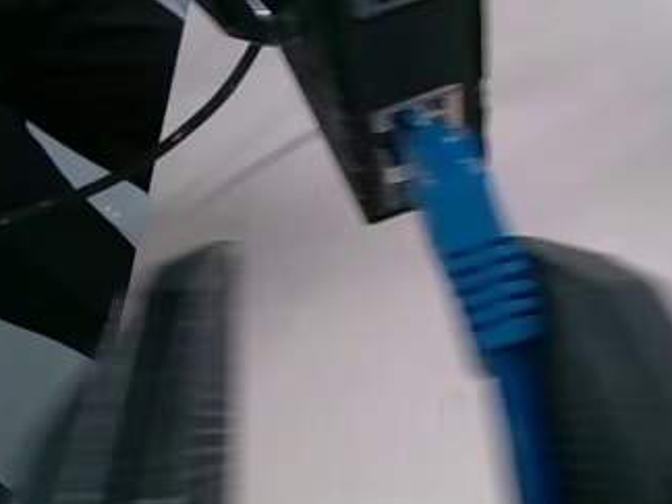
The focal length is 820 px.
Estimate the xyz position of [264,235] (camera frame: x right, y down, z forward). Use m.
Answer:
(-0.026, -0.006, 0.291)

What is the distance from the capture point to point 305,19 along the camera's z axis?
99 mm

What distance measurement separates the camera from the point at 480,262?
0.297 feet

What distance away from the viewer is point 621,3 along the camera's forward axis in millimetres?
265

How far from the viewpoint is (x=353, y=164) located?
0.365 ft

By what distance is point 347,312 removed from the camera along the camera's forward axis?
0.243m

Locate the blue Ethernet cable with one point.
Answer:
(490,285)

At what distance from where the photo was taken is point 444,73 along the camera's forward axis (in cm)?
10.0

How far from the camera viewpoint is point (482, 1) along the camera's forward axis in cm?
9.4

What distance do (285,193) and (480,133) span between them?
19.4cm

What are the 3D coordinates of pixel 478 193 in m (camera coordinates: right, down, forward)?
(0.016, -0.007, 0.095)

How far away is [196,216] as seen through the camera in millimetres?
319
